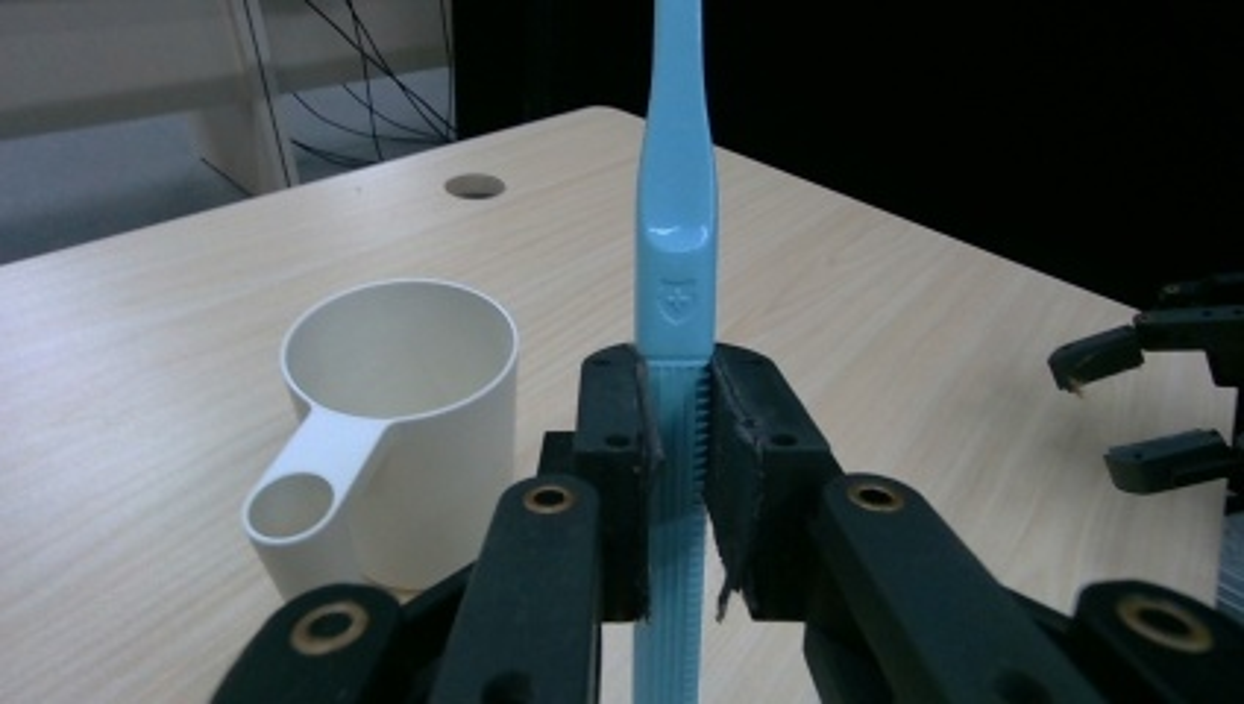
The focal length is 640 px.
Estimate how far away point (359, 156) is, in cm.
183.0
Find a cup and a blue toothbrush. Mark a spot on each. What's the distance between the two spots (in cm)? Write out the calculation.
Cup: at (359, 356), depth ≈ 23.8 cm
Blue toothbrush: at (676, 227), depth ≈ 8.8 cm
Offset in the image plane ≈ 10.7 cm
Depth offset = 23.8 - 8.8 = 15.0 cm
Straight-line distance = √(offset in the image plane² + depth offset²) = √(10.7² + 15.0²) = 18.4 cm
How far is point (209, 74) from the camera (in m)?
1.296
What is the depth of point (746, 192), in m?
0.559
